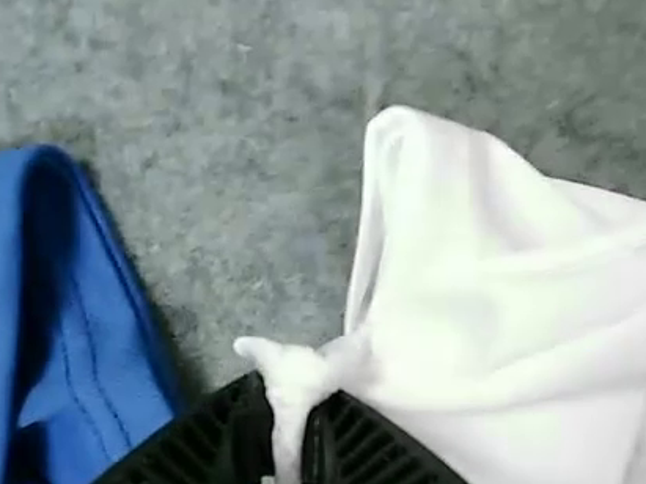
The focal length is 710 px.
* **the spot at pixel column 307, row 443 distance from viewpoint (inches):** 4.9
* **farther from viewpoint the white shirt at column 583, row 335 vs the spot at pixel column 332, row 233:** spot at pixel column 332, row 233
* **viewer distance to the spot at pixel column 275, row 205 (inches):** 6.1
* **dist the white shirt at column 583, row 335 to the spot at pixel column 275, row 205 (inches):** 2.7
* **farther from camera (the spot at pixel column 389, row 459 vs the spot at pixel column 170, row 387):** spot at pixel column 170, row 387
